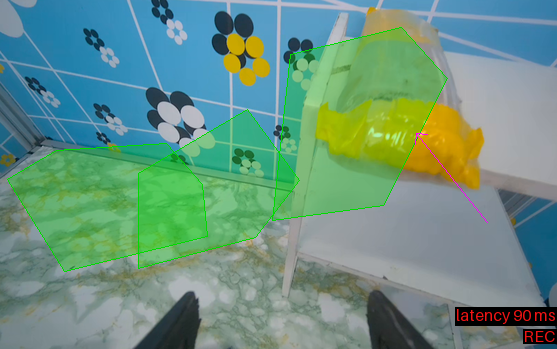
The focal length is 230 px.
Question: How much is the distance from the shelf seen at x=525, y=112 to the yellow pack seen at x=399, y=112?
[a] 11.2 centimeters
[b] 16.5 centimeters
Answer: b

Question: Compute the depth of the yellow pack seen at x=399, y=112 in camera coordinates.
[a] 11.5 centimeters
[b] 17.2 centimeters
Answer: a

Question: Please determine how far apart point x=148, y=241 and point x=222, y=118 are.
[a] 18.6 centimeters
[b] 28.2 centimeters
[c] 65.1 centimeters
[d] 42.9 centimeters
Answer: b

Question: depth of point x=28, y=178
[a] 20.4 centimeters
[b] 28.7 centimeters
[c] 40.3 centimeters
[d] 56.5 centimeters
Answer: d

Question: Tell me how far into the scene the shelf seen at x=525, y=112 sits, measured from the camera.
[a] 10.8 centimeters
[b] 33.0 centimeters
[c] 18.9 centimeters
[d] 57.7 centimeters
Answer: c

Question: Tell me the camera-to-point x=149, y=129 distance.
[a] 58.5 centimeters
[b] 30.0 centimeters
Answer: a

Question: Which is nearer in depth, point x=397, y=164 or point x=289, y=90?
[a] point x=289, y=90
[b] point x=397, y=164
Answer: b

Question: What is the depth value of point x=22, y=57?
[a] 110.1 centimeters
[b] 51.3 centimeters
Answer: b

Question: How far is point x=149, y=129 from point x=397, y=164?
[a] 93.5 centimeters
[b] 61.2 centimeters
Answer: b

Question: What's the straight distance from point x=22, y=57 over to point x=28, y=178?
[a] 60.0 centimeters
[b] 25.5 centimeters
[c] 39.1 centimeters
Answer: b

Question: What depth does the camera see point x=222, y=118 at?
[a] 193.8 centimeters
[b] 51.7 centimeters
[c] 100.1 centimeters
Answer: b

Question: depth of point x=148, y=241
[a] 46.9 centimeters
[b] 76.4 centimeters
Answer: a

